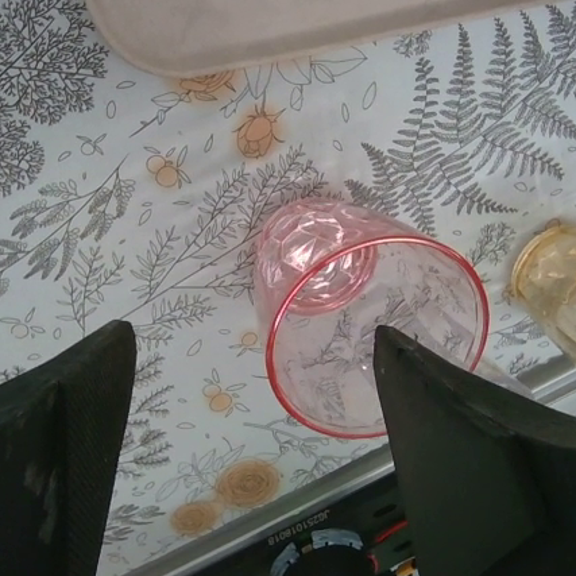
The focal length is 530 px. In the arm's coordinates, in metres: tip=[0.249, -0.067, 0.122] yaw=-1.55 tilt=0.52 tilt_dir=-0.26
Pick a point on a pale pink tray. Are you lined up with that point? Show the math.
Pale pink tray: at (186, 10)
Going straight down, the gripper lands at: (217, 221)
Offset right in the picture ≈ -0.011 m
Offset up in the picture ≈ 0.092 m
Picture right, in the arm's axes = (cos(yaw), sin(yaw)) = (cos(-1.55), sin(-1.55)) = (0.021, -1.000)
Picture up, in the arm's axes = (-sin(yaw), cos(yaw)) = (1.000, 0.021)
Move = offset right × picture right + offset up × picture up = -0.011 × (0.021, -1.000) + 0.092 × (1.000, 0.021) = (0.092, 0.013) m
Target = tip + move = (0.249, -0.067) + (0.092, 0.013) = (0.341, -0.054) m
Distance to move = √(0.092² + 0.013²) = 0.093 m
Lined up (within 0.02 m)? 0.093 ≥ 0.02, so no
